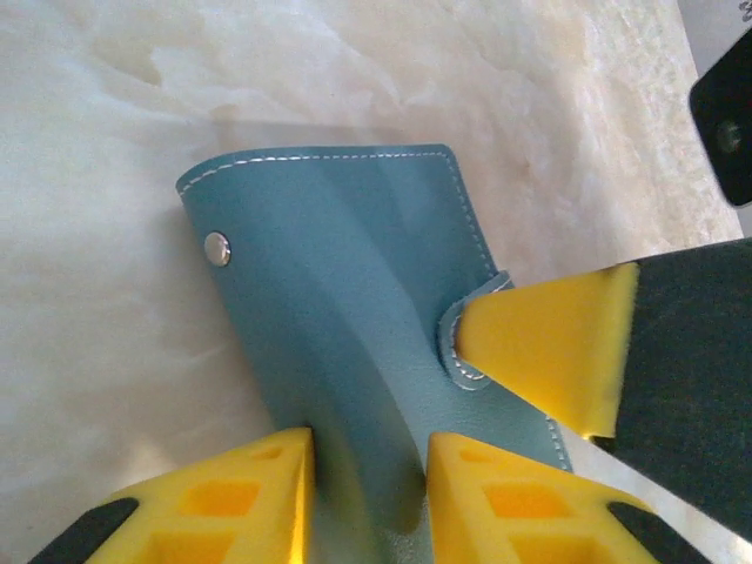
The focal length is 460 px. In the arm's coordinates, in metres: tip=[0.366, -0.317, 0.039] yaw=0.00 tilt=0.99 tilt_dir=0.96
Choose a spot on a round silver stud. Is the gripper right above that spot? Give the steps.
Round silver stud: at (215, 243)
Going straight down, the gripper lands at: (372, 454)
Offset right in the picture ≈ -0.034 m
Offset up in the picture ≈ 0.038 m
Picture right, in the arm's axes = (cos(yaw), sin(yaw)) = (cos(0.00), sin(0.00)) = (1.000, 0.000)
Picture up, in the arm's axes = (-sin(yaw), cos(yaw)) = (0.000, 1.000)
Move = offset right × picture right + offset up × picture up = -0.034 × (1.000, 0.000) + 0.038 × (0.000, 1.000) = (-0.034, 0.038) m
New position = tip + move = (0.366, -0.317) + (-0.034, 0.038) = (0.332, -0.279) m
Distance to move = √((-0.034)² + 0.038²) = 0.051 m
Lined up (within 0.02 m)? 0.051 ≥ 0.02, so no
